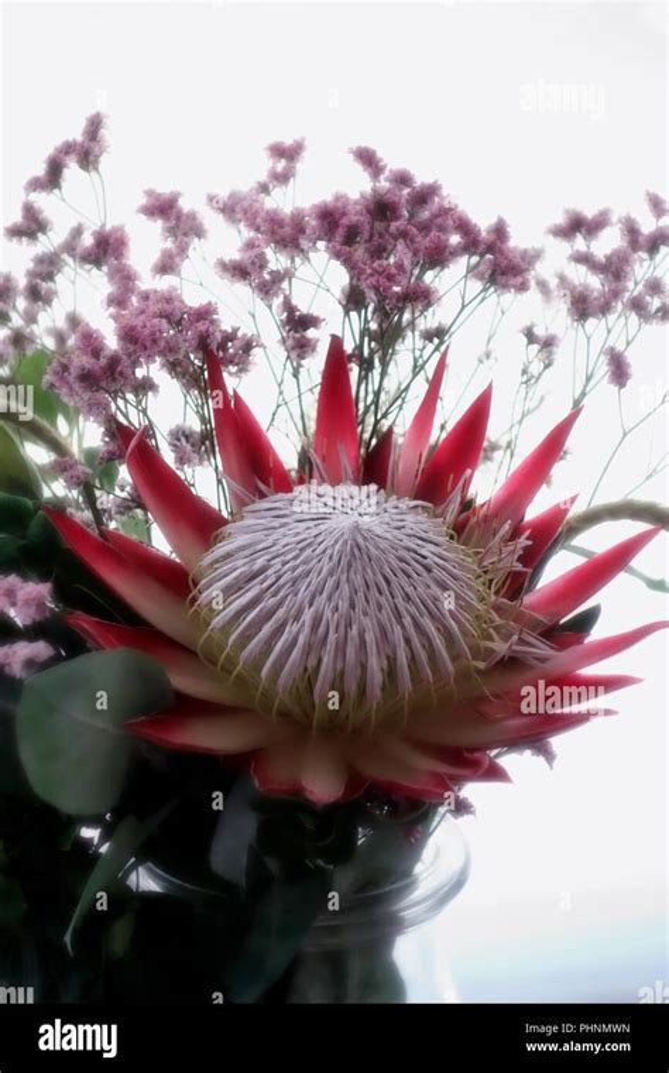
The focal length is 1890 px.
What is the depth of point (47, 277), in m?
0.653
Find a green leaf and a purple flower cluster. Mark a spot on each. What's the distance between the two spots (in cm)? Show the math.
Green leaf: at (86, 726), depth ≈ 52.6 cm
Purple flower cluster: at (364, 246), depth ≈ 59.9 cm
Gap in the image plane ≈ 16.5 cm
Depth gap = 59.9 − 52.6 = 7.3 cm
Distance = √(gap in the image plane² + depth gap²) = √(16.5² + 7.3²) = 18.0 cm
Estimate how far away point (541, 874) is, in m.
0.760
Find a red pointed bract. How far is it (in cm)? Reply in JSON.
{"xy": [230, 439], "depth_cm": 59.0}
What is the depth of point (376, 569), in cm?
56.0
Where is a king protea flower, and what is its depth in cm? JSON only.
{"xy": [356, 600], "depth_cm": 55.2}
